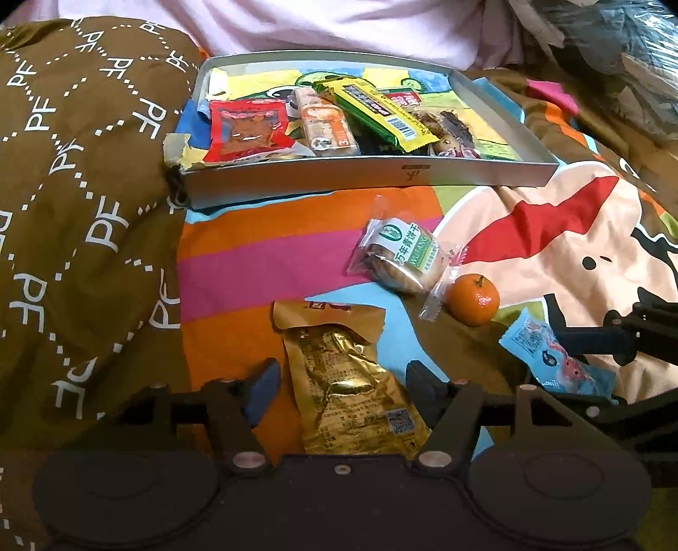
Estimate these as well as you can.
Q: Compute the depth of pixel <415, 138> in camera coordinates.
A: around 236 millimetres
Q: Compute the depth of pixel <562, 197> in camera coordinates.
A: around 288 millimetres
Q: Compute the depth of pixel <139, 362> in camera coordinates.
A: around 126 millimetres
